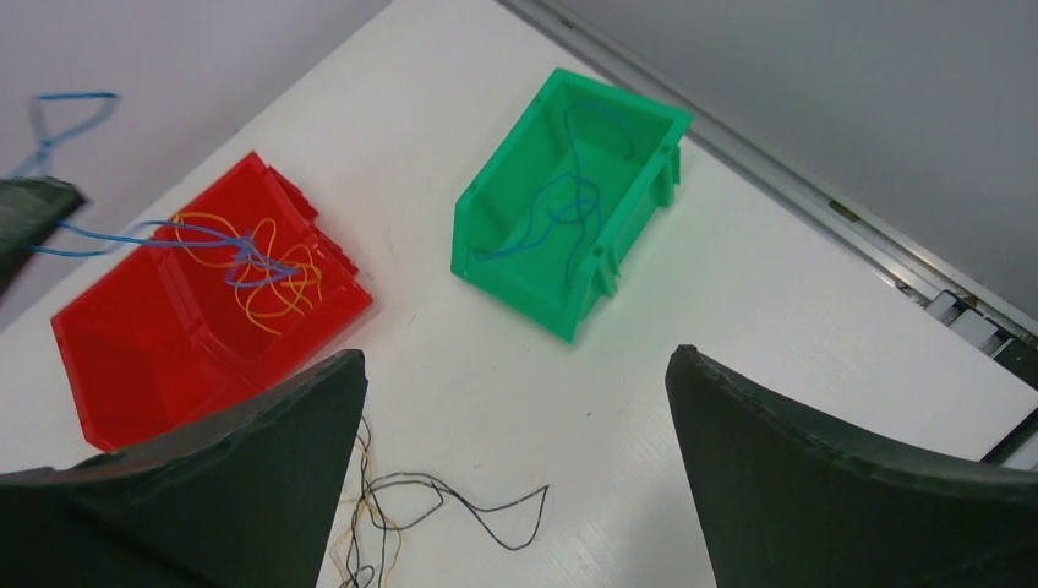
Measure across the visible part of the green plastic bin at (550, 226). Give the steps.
Real size ≈ 18.4 cm
Opposite edges: (503, 299), (631, 93)
Size in pixels = sqrt((631 - 503)^2 + (299 - 93)^2) = 243 px
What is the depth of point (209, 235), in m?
0.50
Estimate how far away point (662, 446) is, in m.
0.38
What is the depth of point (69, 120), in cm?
54.5
